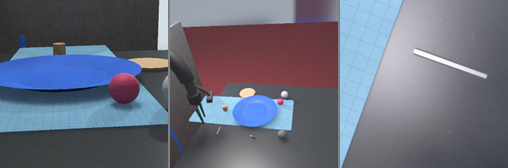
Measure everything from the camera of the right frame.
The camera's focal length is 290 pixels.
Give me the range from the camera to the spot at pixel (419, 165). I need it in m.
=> About 0.208 m
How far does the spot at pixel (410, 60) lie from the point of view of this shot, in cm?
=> About 20.2 cm
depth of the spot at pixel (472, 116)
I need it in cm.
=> About 20.4 cm
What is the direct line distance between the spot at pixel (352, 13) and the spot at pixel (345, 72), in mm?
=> About 39 mm
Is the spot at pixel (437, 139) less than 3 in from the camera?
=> No
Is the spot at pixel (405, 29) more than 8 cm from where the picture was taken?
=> Yes
